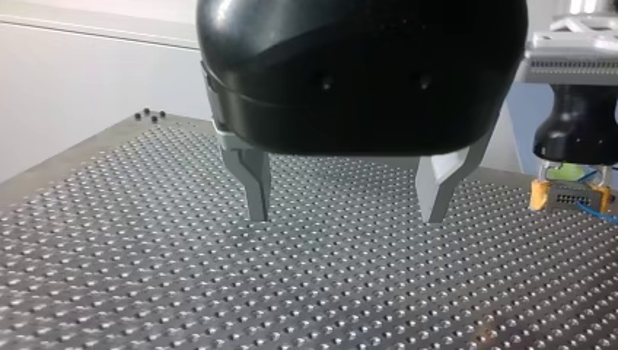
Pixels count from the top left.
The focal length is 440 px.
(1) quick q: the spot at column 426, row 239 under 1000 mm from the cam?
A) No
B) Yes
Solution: B
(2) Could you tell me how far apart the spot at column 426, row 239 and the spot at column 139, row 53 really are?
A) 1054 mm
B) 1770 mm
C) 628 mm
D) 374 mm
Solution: A
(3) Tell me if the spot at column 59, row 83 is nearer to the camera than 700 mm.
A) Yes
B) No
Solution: B
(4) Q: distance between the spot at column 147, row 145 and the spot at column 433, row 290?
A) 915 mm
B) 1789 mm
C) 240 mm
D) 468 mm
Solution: D
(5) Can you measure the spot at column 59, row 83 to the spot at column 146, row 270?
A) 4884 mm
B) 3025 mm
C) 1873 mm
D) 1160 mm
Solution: D
